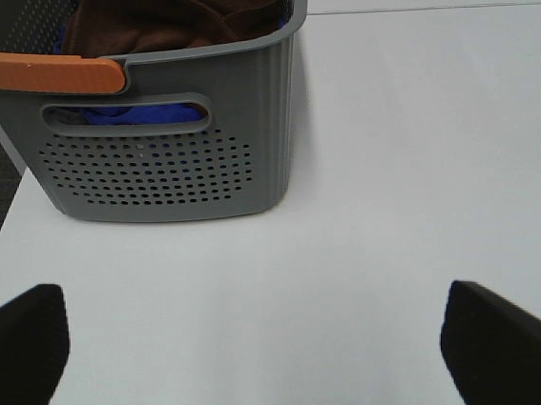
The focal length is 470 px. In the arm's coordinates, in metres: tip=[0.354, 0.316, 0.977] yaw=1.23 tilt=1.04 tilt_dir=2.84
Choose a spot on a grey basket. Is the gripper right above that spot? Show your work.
Grey basket: pixel (157, 171)
Where the gripper would land: below the picture
Offset right in the picture ≈ -0.087 m
Offset up in the picture ≈ 0.201 m
Picture right, in the arm's axes = (cos(yaw), sin(yaw)) = (cos(1.23), sin(1.23)) = (0.334, 0.942)
Picture up, in the arm's axes = (-sin(yaw), cos(yaw)) = (-0.942, 0.334)
Move = offset right · picture right + offset up · picture up = -0.087 · (0.334, 0.942) + 0.201 · (-0.942, 0.334) = (-0.218, -0.015) m
New position = tip + move = (0.354, 0.316) + (-0.218, -0.015) = (0.136, 0.301) m
Length of the move = √((-0.218)² + (-0.015)²) = 0.219 m
Lined up (within 0.02 m)? 0.219 ≥ 0.02, so no
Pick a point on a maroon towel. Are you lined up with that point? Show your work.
Maroon towel: pixel (173, 17)
Where the gripper would land: below the picture
Offset right in the picture ≈ -0.086 m
Offset up in the picture ≈ 0.371 m
Picture right, in the arm's axes = (cos(yaw), sin(yaw)) = (cos(1.23), sin(1.23)) = (0.334, 0.942)
Picture up, in the arm's axes = (-sin(yaw), cos(yaw)) = (-0.942, 0.334)
Move = offset right · picture right + offset up · picture up = -0.086 · (0.334, 0.942) + 0.371 · (-0.942, 0.334) = (-0.378, 0.043) m
New position = tip + move = (0.354, 0.316) + (-0.378, 0.043) = (-0.024, 0.359) m
Length of the move = √((-0.378)² + 0.043²) = 0.380 m
Lined up (within 0.02 m)? 0.380 ≥ 0.02, so no
